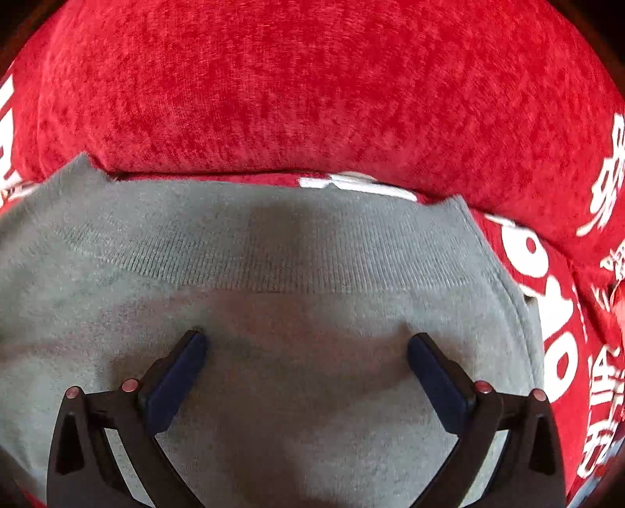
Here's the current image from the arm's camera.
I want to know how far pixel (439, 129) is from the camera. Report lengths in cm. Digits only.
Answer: 10.4
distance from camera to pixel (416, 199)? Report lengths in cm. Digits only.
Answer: 16.4
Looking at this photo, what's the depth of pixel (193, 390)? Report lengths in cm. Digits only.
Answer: 9.3
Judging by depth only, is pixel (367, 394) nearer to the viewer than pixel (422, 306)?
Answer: Yes
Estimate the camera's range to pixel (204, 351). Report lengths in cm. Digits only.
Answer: 10.2
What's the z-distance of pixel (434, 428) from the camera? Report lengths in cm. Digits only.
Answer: 9.0
